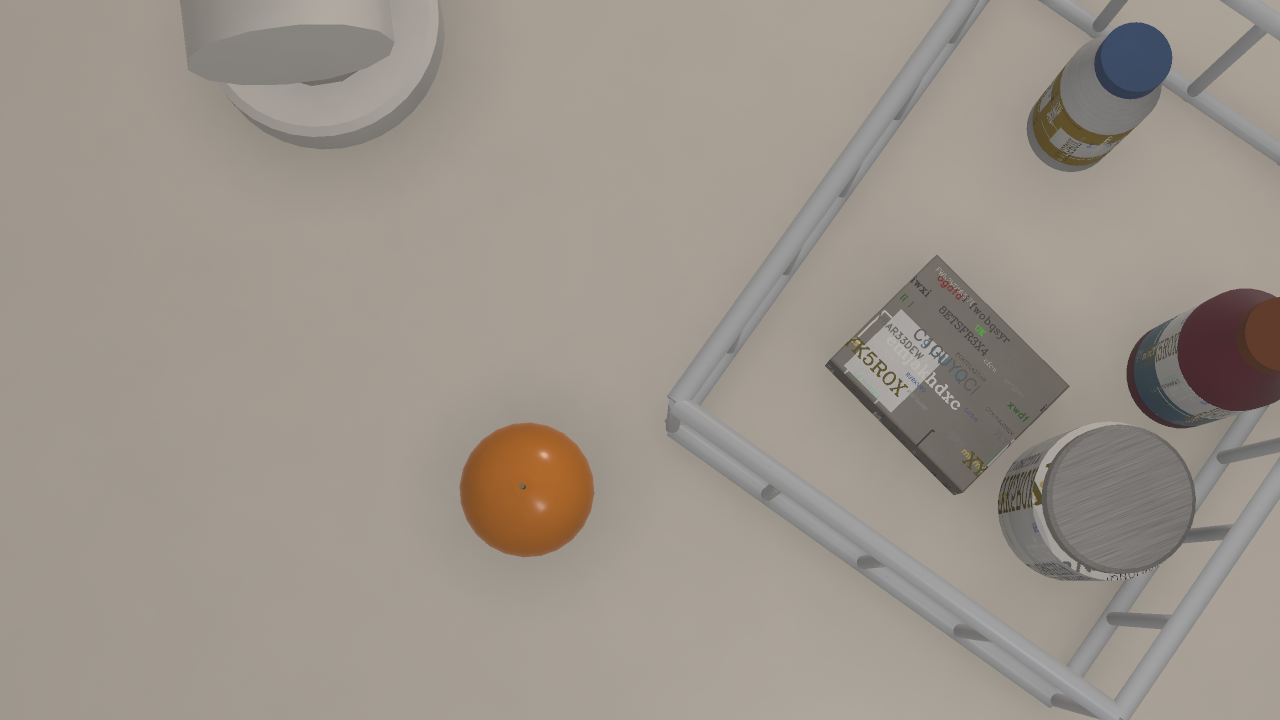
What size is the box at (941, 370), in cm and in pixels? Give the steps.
Physical size ~ 8.6 cm
Endpoints: (881, 310), (1012, 441)
Apparent size = sqrt((1012 - 881)**2 + (441 - 310)**2) = 185 px
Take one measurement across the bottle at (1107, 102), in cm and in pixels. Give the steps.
Physical size ~ 4.0 cm
Endpoints: (1068, 63), (1133, 128)
Apparent size = sqrt((1133 - 1068)**2 + (128 - 63)**2) = 92 px
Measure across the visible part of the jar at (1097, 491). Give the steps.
Physical size ~ 6.8 cm
Endpoints: (1097, 423), (1097, 580)
Apparent size = 580 - 423 = 157 px
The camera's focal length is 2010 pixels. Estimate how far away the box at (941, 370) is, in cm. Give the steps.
Distance from the camera = focal length * physical size / apparent size = 2010 * 8.6 / 185 = 93.4 cm
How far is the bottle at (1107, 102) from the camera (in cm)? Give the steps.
Distance from the camera = focal length * physical size / apparent size = 2010 * 4.0 / 92 = 87.4 cm
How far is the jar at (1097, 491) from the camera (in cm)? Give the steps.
Distance from the camera = focal length * physical size / apparent size = 2010 * 6.8 / 157 = 87.1 cm
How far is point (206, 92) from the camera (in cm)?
98.3
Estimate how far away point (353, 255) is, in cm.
97.4
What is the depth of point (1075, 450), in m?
0.85
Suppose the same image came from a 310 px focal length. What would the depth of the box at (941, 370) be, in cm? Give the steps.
Distance from the camera = focal length * physical size / apparent size = 310 * 8.6 / 185 = 14.4 cm
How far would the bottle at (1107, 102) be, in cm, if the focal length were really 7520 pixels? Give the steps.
Distance from the camera = focal length * physical size / apparent size = 7520 * 4.0 / 92 = 327.0 cm
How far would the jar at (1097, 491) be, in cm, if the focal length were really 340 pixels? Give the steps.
Distance from the camera = focal length * physical size / apparent size = 340 * 6.8 / 157 = 14.7 cm
